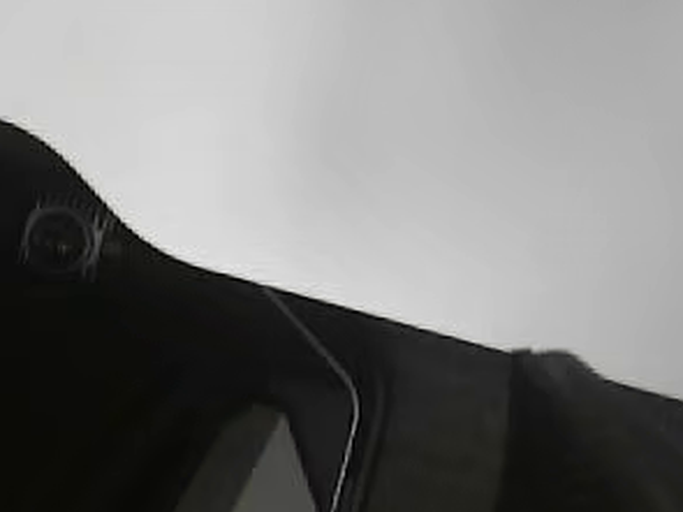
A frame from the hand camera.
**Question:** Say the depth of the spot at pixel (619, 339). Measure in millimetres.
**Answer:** 292 millimetres

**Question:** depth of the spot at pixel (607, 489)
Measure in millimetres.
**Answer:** 93 millimetres

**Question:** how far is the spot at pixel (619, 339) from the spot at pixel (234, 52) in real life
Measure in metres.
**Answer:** 0.121 metres

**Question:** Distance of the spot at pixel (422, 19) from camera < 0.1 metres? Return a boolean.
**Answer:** false

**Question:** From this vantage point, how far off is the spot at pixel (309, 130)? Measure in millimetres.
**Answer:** 290 millimetres

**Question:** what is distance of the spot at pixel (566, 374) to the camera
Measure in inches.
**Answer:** 4.4 inches

